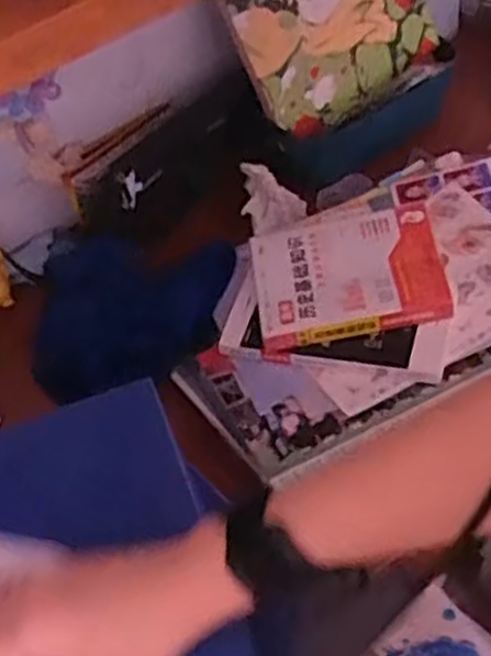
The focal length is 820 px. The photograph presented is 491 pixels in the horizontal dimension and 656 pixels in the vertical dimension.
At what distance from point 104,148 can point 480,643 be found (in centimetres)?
95.0

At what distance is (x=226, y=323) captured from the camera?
65.0cm

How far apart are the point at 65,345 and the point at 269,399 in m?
0.181

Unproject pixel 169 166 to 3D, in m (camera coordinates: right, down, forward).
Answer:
(-0.069, -0.147, 0.753)

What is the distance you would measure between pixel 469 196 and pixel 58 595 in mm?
484

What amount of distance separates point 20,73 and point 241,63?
0.397m

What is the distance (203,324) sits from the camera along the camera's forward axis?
26.40 inches

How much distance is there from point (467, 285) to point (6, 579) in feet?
1.347

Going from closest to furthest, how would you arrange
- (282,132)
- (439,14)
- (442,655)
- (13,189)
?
(13,189), (282,132), (439,14), (442,655)

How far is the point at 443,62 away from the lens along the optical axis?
826 mm

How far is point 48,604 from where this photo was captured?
0.410m

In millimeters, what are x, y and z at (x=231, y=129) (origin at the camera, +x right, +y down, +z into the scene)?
(-13, -181, 754)

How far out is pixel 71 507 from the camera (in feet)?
1.714

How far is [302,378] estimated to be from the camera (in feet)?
2.033

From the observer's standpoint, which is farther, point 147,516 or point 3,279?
point 3,279

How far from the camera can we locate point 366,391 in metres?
0.602

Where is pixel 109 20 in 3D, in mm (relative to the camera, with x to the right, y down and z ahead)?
(-62, -139, 374)

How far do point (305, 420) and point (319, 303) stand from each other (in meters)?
0.092

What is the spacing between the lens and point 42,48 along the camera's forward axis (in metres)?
0.369

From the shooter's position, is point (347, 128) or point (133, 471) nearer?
point (133, 471)

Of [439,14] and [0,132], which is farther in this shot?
[439,14]

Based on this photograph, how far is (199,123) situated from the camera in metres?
0.744

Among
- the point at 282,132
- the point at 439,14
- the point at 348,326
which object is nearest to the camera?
the point at 348,326
